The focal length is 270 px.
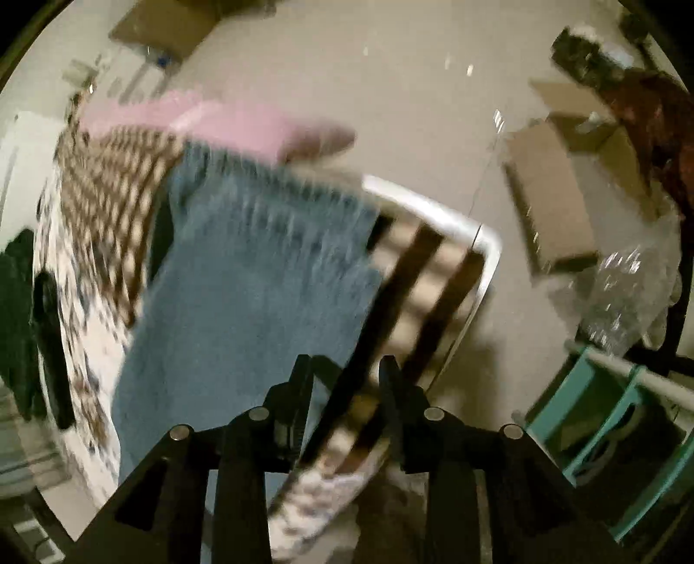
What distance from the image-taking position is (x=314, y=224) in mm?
136

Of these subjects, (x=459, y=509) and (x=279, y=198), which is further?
(x=279, y=198)

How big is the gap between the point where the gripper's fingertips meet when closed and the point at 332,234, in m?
0.07

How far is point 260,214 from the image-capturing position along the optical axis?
0.458 ft

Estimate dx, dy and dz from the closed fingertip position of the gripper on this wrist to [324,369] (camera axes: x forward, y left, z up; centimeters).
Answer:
(0.6, 1.3, -0.2)

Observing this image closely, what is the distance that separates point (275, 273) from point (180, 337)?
81mm

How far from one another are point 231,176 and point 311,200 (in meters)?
0.06

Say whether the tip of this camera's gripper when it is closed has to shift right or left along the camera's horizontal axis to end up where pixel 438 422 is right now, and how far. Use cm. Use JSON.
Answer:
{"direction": "right", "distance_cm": 2.6}

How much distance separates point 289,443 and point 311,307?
0.08m

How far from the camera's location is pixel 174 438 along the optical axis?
5.9 centimetres

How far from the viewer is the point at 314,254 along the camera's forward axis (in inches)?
5.32

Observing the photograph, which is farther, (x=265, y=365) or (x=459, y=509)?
(x=265, y=365)

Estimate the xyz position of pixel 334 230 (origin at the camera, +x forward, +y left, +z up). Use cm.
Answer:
(13.5, 0.7, 3.4)

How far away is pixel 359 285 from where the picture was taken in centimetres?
13.4

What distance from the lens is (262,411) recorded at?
74 millimetres

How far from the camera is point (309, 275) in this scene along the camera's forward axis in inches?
5.30

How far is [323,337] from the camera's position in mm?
134

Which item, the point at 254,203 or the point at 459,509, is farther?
the point at 254,203

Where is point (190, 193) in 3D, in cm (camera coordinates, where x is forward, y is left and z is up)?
(14.9, 10.8, 7.0)

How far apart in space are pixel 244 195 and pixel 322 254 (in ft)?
0.21

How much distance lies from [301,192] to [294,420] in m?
0.12

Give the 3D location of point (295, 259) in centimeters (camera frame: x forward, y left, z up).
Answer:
(13.6, 2.7, 1.9)

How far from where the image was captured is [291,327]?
5.31 inches
